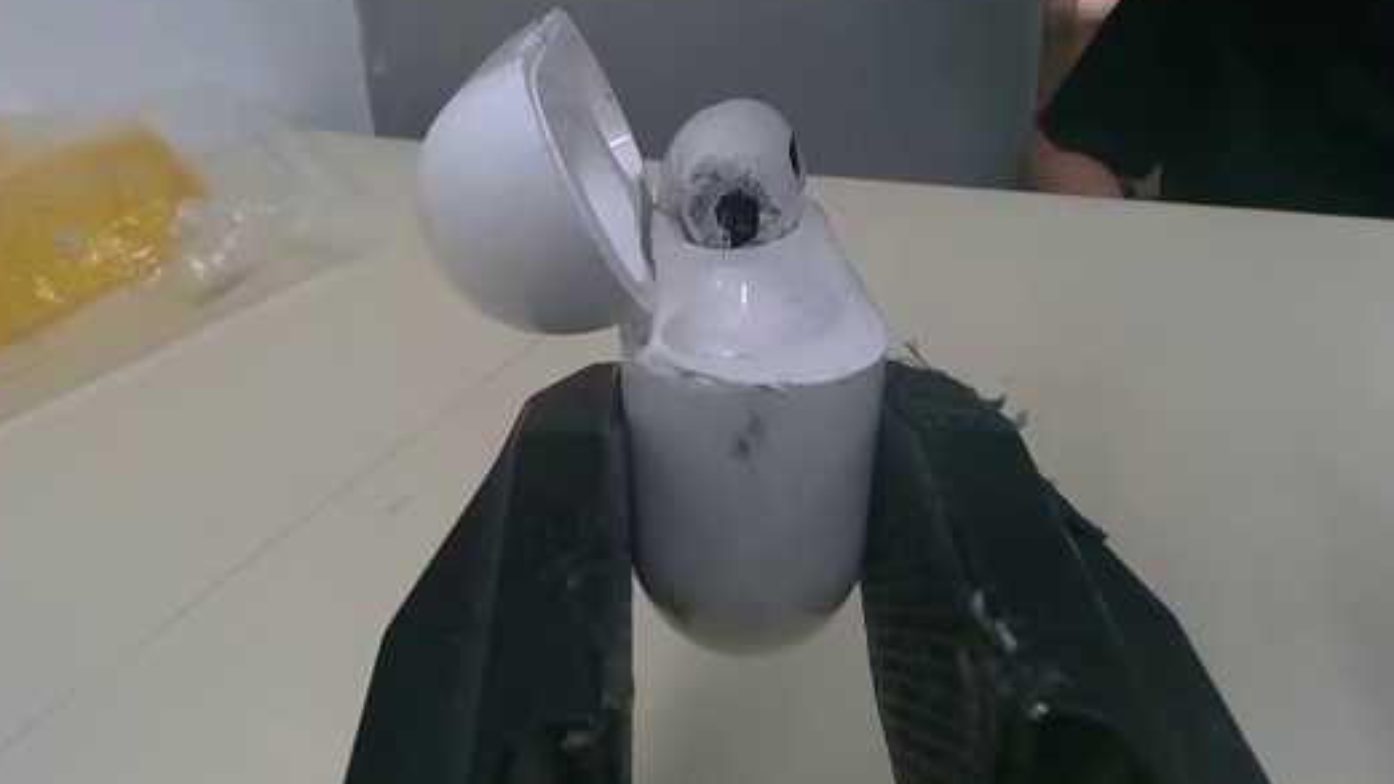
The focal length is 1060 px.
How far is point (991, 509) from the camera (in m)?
0.068
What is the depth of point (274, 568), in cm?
30.3
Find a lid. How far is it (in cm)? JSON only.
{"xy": [531, 156], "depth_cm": 7.6}
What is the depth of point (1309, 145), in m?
0.845
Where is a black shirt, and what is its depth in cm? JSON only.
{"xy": [1280, 68], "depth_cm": 84.4}
